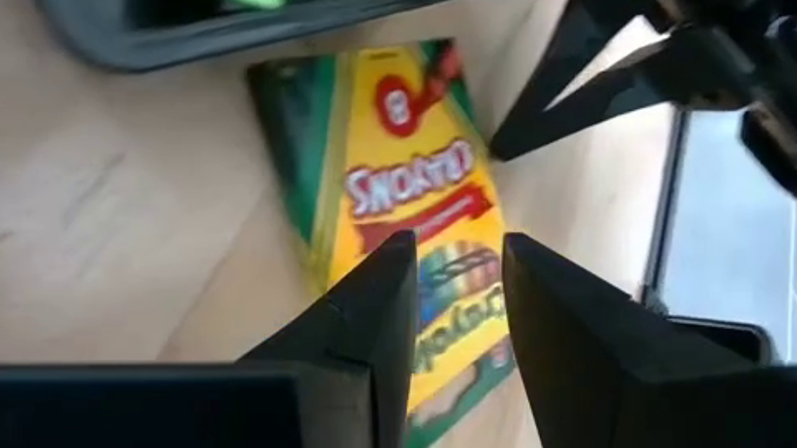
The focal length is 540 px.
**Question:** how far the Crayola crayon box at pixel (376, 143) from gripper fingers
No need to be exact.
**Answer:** About 5 cm

